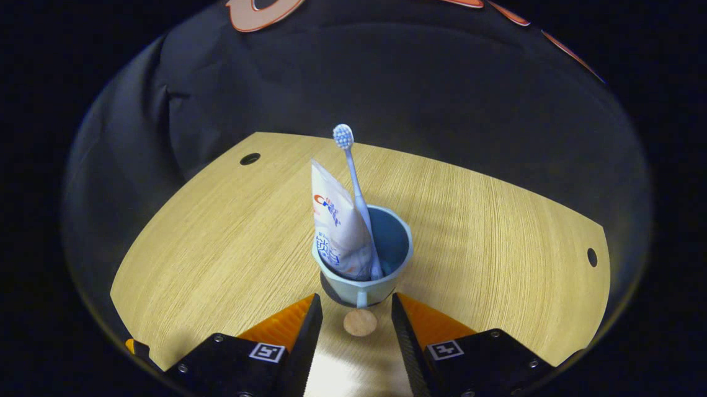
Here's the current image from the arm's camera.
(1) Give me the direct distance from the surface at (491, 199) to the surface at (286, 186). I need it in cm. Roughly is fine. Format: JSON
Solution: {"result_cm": 29}
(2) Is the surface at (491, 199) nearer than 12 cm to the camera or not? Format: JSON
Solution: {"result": false}
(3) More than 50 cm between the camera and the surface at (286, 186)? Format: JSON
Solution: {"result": false}
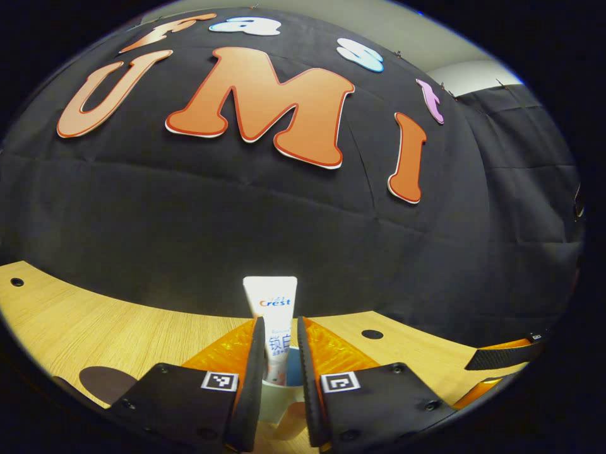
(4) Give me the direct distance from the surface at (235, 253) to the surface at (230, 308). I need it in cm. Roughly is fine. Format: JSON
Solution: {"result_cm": 15}
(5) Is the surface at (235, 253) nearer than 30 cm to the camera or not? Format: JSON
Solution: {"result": false}
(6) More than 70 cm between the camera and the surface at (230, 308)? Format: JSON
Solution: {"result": false}
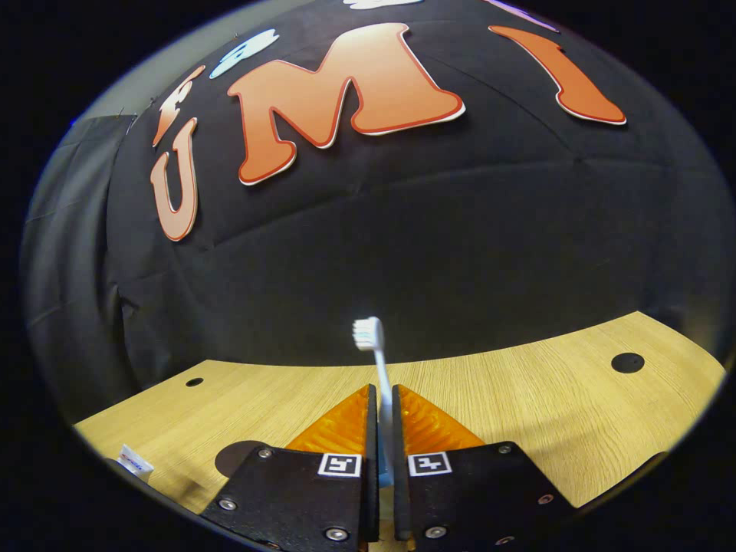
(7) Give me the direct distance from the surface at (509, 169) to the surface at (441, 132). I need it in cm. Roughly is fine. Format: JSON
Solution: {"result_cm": 10}
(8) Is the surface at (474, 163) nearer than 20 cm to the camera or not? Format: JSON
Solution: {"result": false}
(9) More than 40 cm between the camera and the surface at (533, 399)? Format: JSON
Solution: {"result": false}
